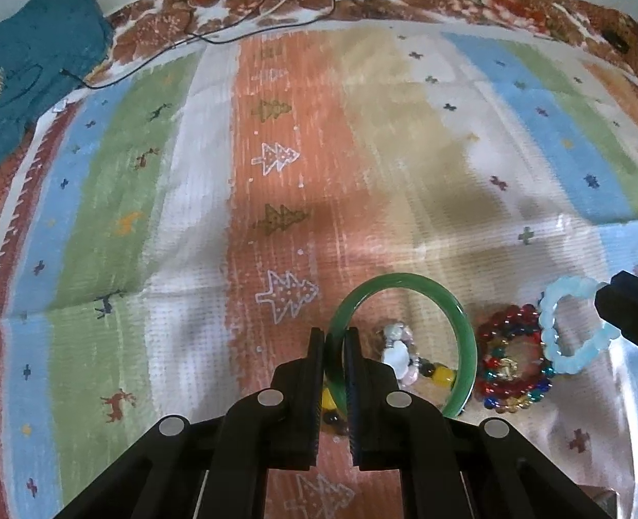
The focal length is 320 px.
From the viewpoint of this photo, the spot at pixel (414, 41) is 366 millimeters away.
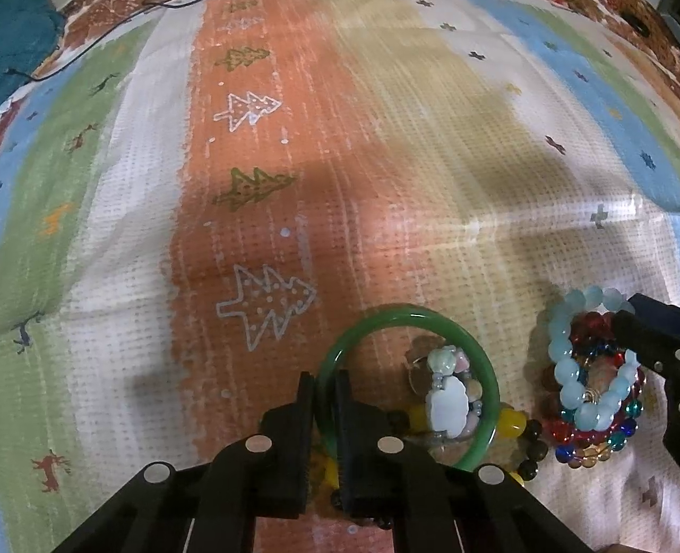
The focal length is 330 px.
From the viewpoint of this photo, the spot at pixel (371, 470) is 67 millimeters away.
